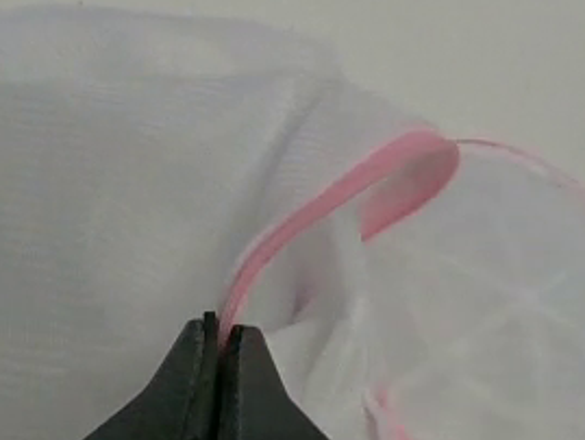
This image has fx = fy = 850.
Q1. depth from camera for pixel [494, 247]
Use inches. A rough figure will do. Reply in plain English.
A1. Its depth is about 15 inches.

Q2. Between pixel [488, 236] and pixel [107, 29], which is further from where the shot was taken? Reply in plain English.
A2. The more distant is pixel [488, 236].

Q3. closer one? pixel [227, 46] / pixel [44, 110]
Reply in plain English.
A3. Pixel [44, 110], it seems.

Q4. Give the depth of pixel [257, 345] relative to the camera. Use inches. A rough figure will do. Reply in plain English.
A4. It's roughly 5 inches from the lens.

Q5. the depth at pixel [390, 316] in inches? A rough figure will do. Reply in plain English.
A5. 13 inches, roughly.

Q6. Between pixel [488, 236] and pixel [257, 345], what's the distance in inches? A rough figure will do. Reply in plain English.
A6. Roughly 10 inches.

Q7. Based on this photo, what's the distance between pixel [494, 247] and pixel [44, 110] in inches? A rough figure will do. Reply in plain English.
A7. Straight line: 8 inches.

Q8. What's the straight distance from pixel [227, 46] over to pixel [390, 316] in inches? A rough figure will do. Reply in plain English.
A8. About 5 inches, straight-line.

